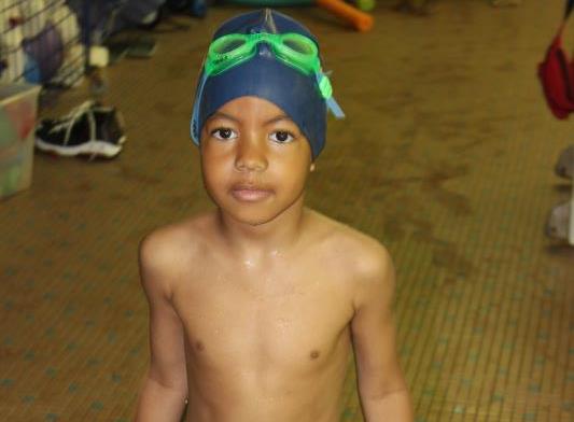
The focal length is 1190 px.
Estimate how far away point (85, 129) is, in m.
2.744
